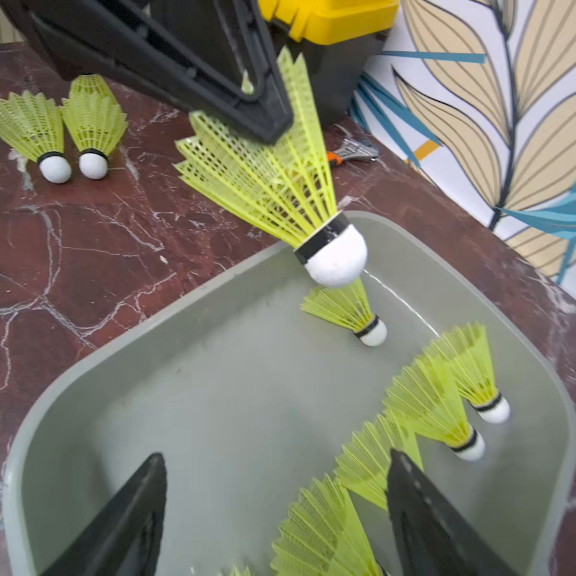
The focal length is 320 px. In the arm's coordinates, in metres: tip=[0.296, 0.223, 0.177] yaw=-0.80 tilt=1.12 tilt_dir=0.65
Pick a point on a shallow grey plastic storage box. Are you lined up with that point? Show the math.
Shallow grey plastic storage box: pixel (240, 387)
Spot straight below the gripper: (220, 512)
Offset right in the image ≈ 0.008 m
Offset up in the image ≈ 0.081 m
Image right, in the arm's axes = (cos(yaw), sin(yaw)) = (cos(-0.80), sin(-0.80)) = (0.697, -0.717)
Image up, in the arm's axes = (-sin(yaw), cos(yaw)) = (0.717, 0.697)
Move = offset right * image right + offset up * image up = 0.008 * (0.697, -0.717) + 0.081 * (0.717, 0.697) = (0.064, 0.051) m
Goal = tip + move = (0.296, 0.223) + (0.064, 0.051) = (0.360, 0.274) m
Distance to move = sqrt(0.064^2 + 0.051^2) = 0.082 m
Lined up (within 0.02 m)? 0.082 >= 0.02, so no
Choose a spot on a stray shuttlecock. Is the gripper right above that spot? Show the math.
Stray shuttlecock: pixel (26, 121)
Spot straight below the gripper: (220, 512)
Offset right in the image ≈ -0.229 m
Offset up in the image ≈ 0.295 m
Image right, in the arm's axes = (cos(yaw), sin(yaw)) = (cos(-0.80), sin(-0.80)) = (0.697, -0.717)
Image up, in the arm's axes = (-sin(yaw), cos(yaw)) = (0.717, 0.697)
Move = offset right * image right + offset up * image up = -0.229 * (0.697, -0.717) + 0.295 * (0.717, 0.697) = (0.052, 0.370) m
Goal = tip + move = (0.296, 0.223) + (0.052, 0.370) = (0.348, 0.593) m
Distance to move = sqrt(0.052^2 + 0.370^2) = 0.374 m
Lined up (within 0.02 m)? 0.374 >= 0.02, so no
